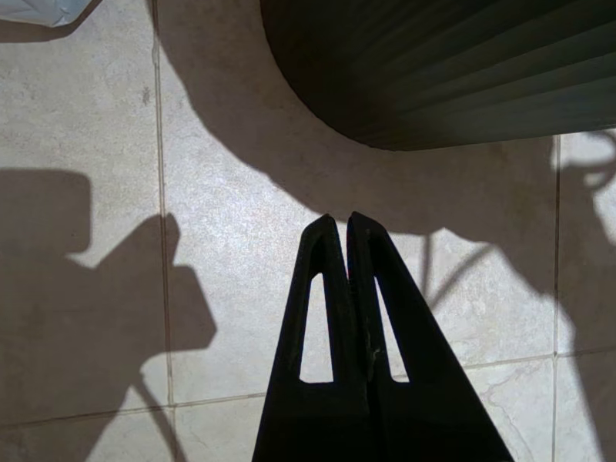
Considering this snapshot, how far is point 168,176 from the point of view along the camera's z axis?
0.313m

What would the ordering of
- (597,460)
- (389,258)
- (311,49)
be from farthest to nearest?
1. (597,460)
2. (311,49)
3. (389,258)

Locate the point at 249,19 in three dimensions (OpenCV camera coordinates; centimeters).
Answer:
(-3.7, -13.4, 32.9)

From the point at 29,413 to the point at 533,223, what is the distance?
0.374 m

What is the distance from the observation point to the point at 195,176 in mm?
318

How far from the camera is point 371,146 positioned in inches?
13.82

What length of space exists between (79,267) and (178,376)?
0.296 feet

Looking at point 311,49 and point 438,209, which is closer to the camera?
point 311,49

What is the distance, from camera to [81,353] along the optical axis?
29.9 cm

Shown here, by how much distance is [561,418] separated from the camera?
0.416 metres

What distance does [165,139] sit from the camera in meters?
0.312

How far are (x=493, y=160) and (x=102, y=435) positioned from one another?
1.081 feet

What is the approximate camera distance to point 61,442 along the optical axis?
29.7 cm

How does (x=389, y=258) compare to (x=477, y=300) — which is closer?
(x=389, y=258)

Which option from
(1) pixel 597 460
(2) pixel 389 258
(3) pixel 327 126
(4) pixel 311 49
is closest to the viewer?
(2) pixel 389 258

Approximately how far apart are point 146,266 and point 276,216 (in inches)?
3.45

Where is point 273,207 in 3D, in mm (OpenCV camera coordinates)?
(-23, -15, 335)

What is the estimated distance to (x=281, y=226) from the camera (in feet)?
1.103

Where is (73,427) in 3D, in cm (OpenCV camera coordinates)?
(-14.2, 11.9, 29.9)

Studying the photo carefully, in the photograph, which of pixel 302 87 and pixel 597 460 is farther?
pixel 597 460

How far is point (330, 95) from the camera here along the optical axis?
0.300m

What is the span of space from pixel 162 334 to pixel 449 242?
212 millimetres

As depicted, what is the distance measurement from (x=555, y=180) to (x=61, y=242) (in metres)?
0.358
